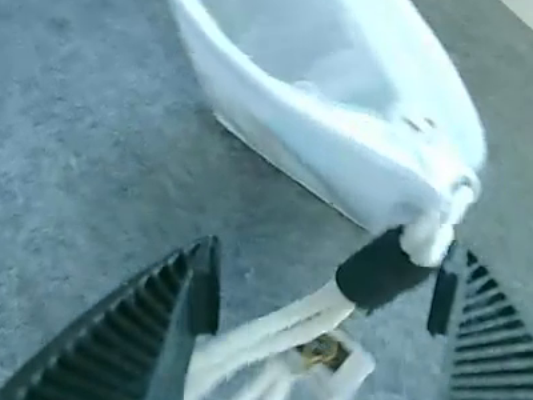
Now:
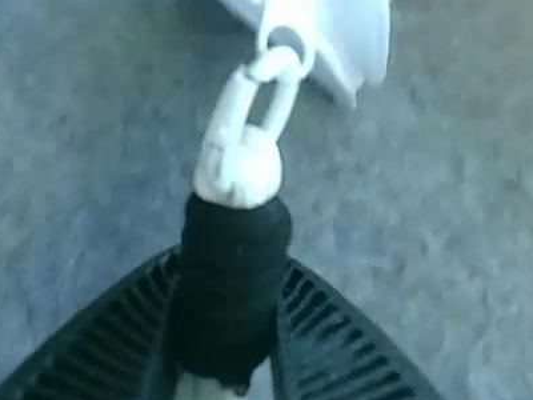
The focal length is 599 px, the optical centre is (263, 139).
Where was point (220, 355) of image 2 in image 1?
moved
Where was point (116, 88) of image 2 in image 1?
[174, 227]
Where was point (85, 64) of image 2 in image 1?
[149, 205]
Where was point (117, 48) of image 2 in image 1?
[177, 190]
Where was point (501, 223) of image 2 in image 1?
hidden
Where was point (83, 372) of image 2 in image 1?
on the gripper
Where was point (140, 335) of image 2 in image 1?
on the gripper
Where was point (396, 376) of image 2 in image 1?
on the gripper
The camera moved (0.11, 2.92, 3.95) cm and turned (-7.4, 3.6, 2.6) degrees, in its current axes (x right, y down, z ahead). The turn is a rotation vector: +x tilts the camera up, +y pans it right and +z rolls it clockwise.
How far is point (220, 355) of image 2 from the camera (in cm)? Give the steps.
Match in image 1: it moved, so can't triangulate
Depth by eye: about 10.9 cm
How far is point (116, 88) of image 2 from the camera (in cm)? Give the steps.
Match in image 1: (174, 227)
Lens distortion: small
With the camera's turn undone = (174, 227) rotated by (7.4, -3.6, -2.6) degrees = (139, 154)
Shift in y = 154 - 88 = 66 px
Pixels from centre = 154 - 139 = 15 px
Depth = (focal length * move down - pixels from centre * move ahead) / shift = (599 * 2.92 - 15 * 3.95) / 66 = (1749.08 - 59.25) / 66 = 1689.83 / 66 = 25.6 cm
